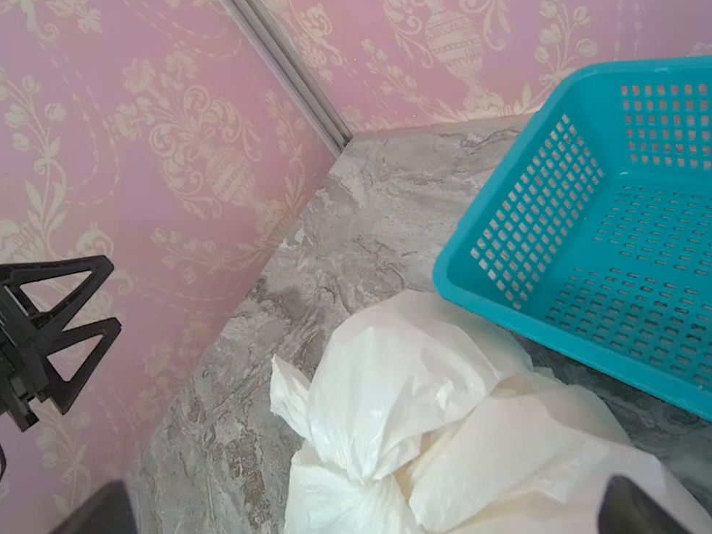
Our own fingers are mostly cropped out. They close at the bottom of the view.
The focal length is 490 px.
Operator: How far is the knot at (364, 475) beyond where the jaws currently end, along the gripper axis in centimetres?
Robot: For the fingertips to be even with the knot at (364, 475), the arm must advance 13.0cm.
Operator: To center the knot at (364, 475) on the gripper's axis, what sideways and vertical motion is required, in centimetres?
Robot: The in-plane displacement from the gripper axis to the knot at (364, 475) amounts to 0.1cm to the right and 15.5cm down.
